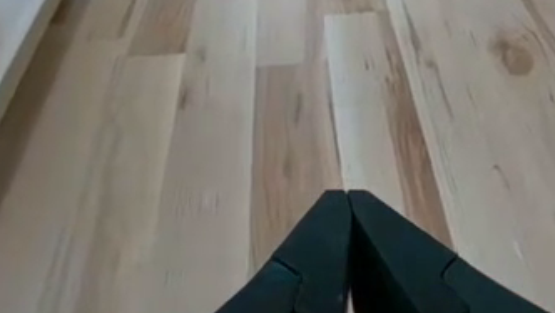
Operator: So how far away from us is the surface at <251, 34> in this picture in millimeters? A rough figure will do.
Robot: 346 millimeters.
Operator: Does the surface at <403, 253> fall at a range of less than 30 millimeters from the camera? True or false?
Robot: False.
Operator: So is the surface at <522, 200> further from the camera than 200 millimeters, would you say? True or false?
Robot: True.
